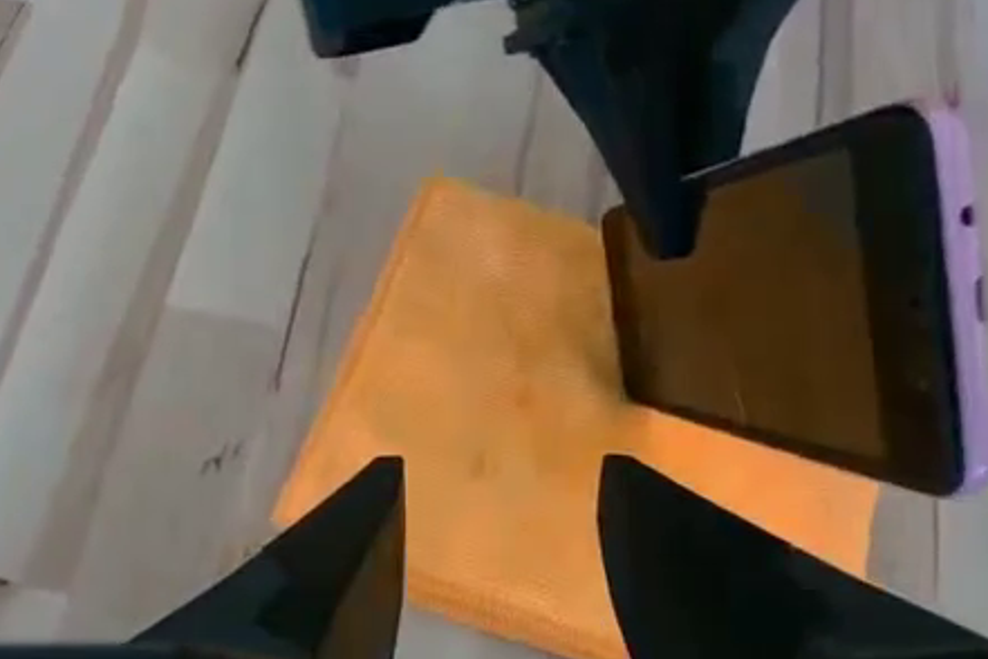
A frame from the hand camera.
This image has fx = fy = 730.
To move the smartphone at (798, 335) farther from the middle of the picture, which way would it have to go, left or right? -> right
Which answer, left or right, is the true side of the gripper where the smartphone sits in the camera view? -> right
Measured horizontally, which side edge of the photo is a shorter distance from the pink case at (948, 131): right or left? -> right
